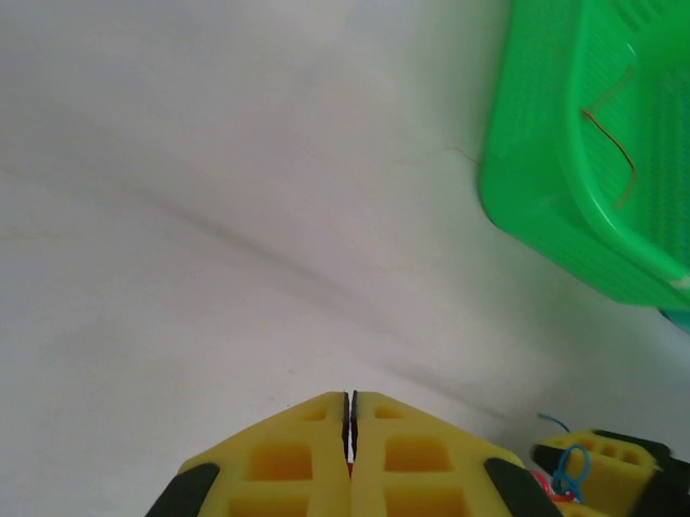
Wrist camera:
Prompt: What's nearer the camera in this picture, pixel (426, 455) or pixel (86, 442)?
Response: Pixel (426, 455).

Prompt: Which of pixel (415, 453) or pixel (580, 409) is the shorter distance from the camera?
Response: Pixel (415, 453).

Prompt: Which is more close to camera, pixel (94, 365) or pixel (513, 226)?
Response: Pixel (94, 365).

